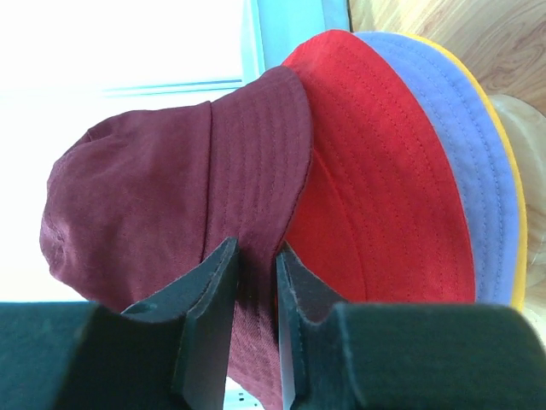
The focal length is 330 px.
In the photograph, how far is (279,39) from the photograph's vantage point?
446 mm

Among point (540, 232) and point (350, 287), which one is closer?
point (350, 287)

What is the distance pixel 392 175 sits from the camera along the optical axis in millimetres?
148

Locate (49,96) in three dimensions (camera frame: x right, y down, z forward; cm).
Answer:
(-61.3, -29.5, 90.8)

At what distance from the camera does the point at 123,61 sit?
886 mm

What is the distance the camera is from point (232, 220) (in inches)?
5.83

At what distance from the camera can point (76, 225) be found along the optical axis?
16.0 cm

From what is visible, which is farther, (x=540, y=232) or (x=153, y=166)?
(x=540, y=232)

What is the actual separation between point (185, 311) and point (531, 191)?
0.714 ft

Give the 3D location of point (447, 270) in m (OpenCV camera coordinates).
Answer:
(0.076, 0.029, 0.142)

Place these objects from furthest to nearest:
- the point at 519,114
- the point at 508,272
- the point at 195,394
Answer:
1. the point at 519,114
2. the point at 508,272
3. the point at 195,394

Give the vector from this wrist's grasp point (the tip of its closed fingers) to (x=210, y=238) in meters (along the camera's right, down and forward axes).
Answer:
(-0.021, -0.003, 0.002)

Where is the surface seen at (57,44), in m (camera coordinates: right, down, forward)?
(-0.550, -0.407, 0.847)

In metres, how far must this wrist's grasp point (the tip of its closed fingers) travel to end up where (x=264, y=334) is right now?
0.038

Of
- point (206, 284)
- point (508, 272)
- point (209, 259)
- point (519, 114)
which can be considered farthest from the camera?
point (519, 114)

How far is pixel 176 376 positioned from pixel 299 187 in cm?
8.8

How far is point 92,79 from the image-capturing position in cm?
91.3

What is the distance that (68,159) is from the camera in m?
0.179

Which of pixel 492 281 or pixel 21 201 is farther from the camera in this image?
pixel 21 201

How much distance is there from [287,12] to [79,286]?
0.435 metres

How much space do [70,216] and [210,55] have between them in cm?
82.5

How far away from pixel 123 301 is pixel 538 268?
244 millimetres

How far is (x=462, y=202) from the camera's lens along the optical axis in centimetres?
14.7

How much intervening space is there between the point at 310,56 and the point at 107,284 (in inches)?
6.50

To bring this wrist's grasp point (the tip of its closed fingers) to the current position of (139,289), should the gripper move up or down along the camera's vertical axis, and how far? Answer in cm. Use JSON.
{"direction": "down", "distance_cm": 2.3}

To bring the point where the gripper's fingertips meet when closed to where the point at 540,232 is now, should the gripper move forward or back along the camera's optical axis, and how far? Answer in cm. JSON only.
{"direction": "forward", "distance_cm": 4.8}

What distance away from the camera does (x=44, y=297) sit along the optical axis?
883 millimetres
